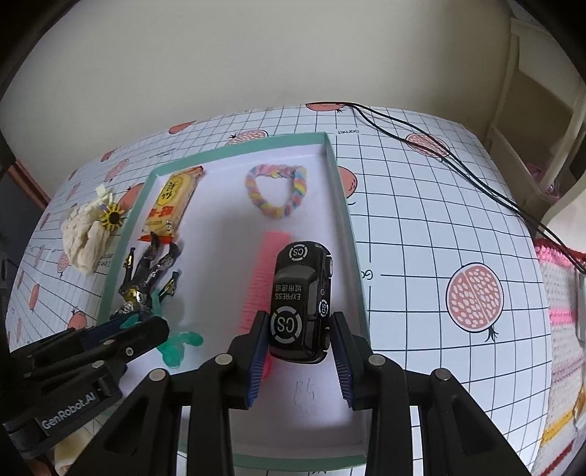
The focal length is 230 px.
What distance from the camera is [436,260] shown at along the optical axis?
0.550 feet

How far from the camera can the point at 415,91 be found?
0.29 m

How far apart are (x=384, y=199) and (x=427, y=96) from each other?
30.9 centimetres

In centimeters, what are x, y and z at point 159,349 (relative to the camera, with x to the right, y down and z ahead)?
(-10.1, 6.7, 13.3)

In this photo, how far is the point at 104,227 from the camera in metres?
0.22

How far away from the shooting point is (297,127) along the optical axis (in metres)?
0.29

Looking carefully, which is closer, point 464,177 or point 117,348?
point 117,348

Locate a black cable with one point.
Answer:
(463,174)

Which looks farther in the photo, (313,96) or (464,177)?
(313,96)

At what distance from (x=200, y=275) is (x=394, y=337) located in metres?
0.17

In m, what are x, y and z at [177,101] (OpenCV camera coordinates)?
(-0.259, -0.341, 0.348)

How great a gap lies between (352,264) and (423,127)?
0.28 m

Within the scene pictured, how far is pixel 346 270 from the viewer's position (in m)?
0.17

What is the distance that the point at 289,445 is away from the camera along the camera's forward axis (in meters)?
0.11

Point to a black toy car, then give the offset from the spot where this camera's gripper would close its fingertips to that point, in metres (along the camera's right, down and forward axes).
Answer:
(300, 304), offset (0.001, -0.013, -0.017)

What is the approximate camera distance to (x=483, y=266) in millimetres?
157

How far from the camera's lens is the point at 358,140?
256 mm

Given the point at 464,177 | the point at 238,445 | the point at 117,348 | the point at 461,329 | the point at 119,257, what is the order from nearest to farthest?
the point at 117,348 → the point at 238,445 → the point at 461,329 → the point at 119,257 → the point at 464,177

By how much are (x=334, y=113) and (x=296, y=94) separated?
0.11 meters
